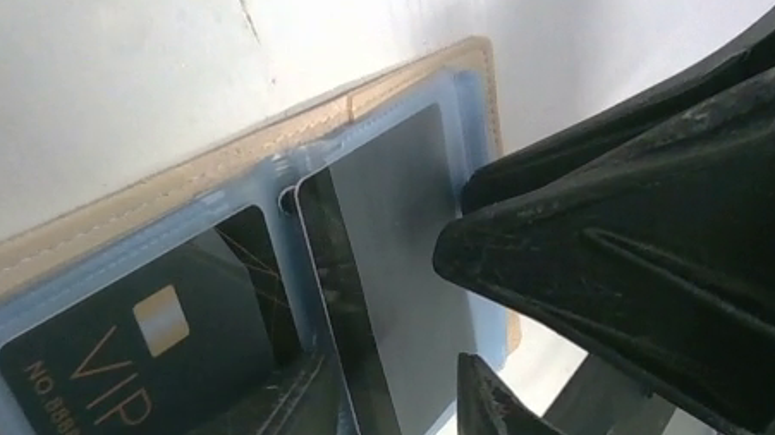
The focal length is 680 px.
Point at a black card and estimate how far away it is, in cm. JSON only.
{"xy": [170, 344], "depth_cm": 12.2}
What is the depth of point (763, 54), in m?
0.152
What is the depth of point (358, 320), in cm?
16.0
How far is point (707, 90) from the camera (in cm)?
15.7
